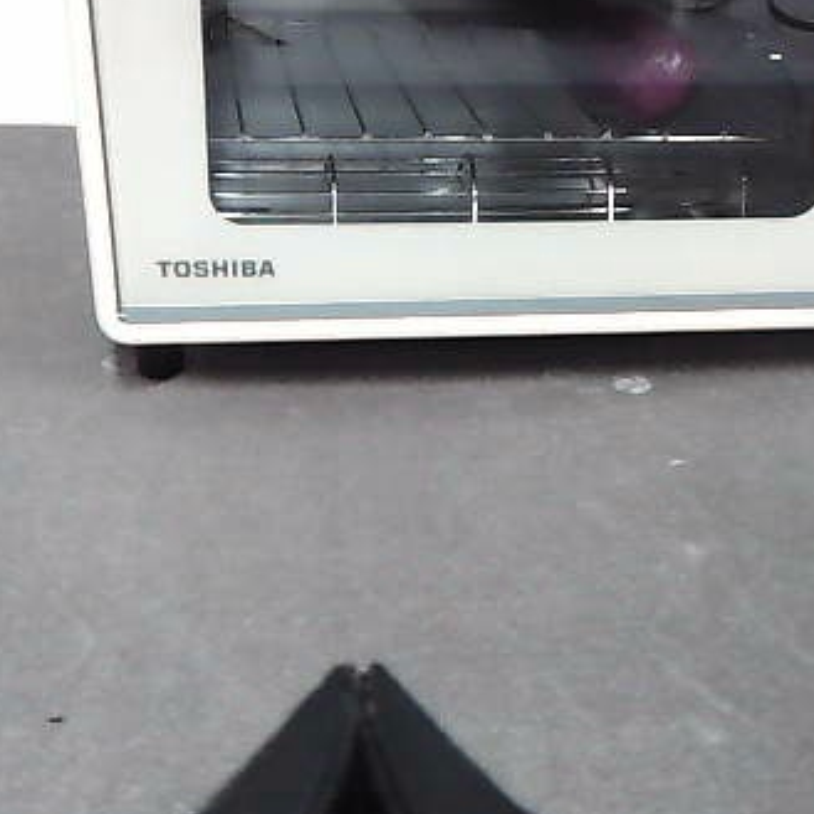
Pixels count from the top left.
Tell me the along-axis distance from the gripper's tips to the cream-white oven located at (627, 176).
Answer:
308 mm
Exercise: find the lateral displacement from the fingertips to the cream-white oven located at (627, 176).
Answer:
right: 94 mm
